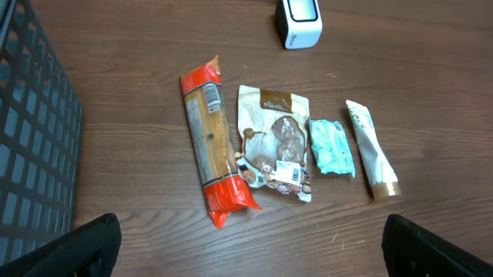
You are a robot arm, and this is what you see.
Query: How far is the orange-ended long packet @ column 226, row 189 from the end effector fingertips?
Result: 0.299 meters
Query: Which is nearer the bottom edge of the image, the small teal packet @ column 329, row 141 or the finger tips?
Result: the finger tips
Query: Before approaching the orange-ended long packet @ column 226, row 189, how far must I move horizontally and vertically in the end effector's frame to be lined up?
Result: 0.032 meters to the left / 0.169 meters down
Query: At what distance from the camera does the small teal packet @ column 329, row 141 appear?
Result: 0.492 meters
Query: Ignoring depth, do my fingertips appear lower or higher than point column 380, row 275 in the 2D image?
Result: higher
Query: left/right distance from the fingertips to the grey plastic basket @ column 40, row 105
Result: 0.224 meters to the left
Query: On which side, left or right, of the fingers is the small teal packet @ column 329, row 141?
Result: right
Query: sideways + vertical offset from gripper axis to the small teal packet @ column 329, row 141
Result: 0.160 meters to the right / 0.148 meters down
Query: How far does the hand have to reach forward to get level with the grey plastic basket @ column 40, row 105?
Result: 0.186 meters
